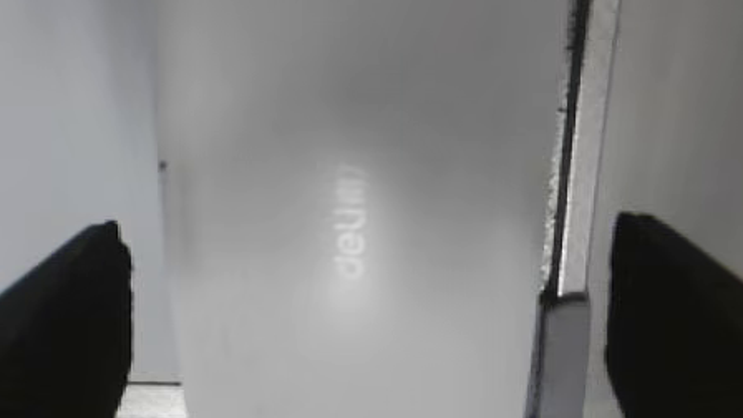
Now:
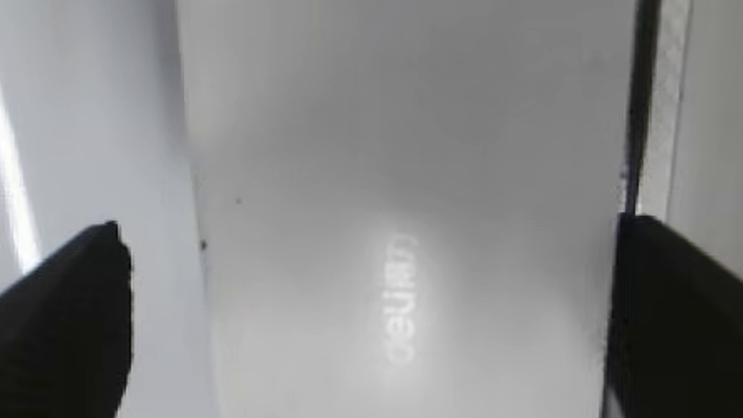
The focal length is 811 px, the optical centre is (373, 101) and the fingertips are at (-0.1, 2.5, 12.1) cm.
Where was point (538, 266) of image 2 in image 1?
[483, 185]
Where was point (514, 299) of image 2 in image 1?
[460, 215]
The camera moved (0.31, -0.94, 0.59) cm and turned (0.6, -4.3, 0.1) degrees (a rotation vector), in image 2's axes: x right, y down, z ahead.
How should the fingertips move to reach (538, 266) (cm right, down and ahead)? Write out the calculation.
Same point in image 1: (483, 185)
Lens distortion: small
Without the rotation = (483, 185) rotated by (-0.6, 4.3, -0.1) degrees = (546, 195)
Disparity in y = 195 − 266 = -71 px
Pixels from centre = 195 − 101 = 94 px
Depth = (focal length × move down − pixels from centre × move ahead) / disparity = (811 × (-0.94) − 94 × 0.59) / (-71) = (-762.34 − 55.46) / (-71) = -817.8 / (-71) = 11.5 cm
Right of the camera = (x − centre x) × depth / focal length = (538 − 373) × 11.5 / 811 = 2.3 cm
Down from the camera = (y − centre y) × depth / focal length = (266 − 101) × 11.5 / 811 = 2.3 cm
From the fingertips = (right, down, depth) − fingertips = (2.3, 2.3, 11.5) − (-0.1, 2.5, 12.1) = (2.4, -0.2, -0.6) cm
Would the fingertips close on that exact spot? maybe
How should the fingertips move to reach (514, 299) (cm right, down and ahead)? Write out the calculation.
Same point in image 1: (460, 215)
Lens distortion: small
Without the rotation = (460, 215) rotated by (-0.6, 4.3, -0.1) degrees = (523, 225)
Disparity in y = 225 − 299 = -74 px
Pixels from centre = 225 − 101 = 124 px
Depth = (focal length × move down − pixels from centre × move ahead) / disparity = (811 × (-0.94) − 124 × 0.59) / (-74) = (-762.34 − 73.16) / (-74) = -835.5 / (-74) = 11.3 cm
Right of the camera = (x − centre x) × depth / focal length = (514 − 373) × 11.3 / 811 = 2.0 cm
Down from the camera = (y − centre y) × depth / focal length = (299 − 101) × 11.3 / 811 = 2.8 cm
From the fingertips = (right, down, depth) − fingertips = (2.0, 2.8, 11.3) − (-0.1, 2.5, 12.1) = (2.1, 0.3, -0.8) cm
Would the fingertips close on that exact spot? maybe
